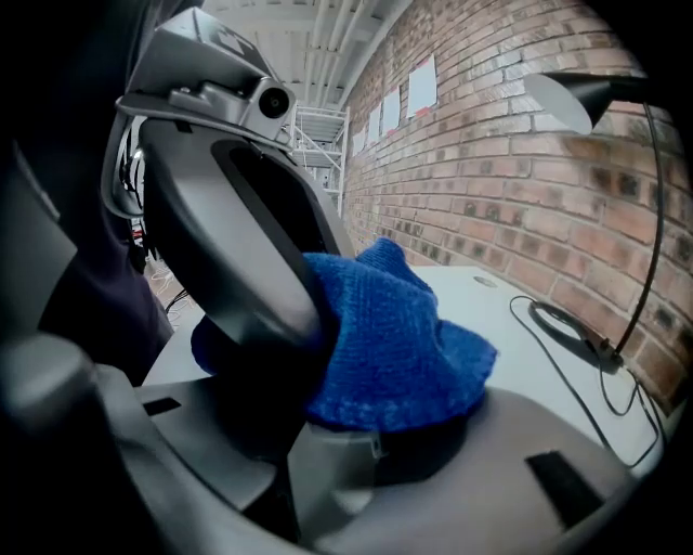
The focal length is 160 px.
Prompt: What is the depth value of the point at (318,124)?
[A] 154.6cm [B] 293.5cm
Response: [A]

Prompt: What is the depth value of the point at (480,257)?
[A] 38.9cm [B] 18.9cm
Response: [A]

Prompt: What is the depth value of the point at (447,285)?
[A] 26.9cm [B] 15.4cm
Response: [A]

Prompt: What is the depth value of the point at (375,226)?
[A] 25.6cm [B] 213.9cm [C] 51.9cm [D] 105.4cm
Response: [D]

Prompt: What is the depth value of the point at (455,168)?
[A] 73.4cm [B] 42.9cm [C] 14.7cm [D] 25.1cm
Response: [B]

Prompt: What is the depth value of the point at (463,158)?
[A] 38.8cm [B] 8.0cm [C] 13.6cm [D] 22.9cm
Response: [A]

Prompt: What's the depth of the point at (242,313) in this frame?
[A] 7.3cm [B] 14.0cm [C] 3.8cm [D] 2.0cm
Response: [C]

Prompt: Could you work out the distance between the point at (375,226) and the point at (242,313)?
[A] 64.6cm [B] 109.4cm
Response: [B]

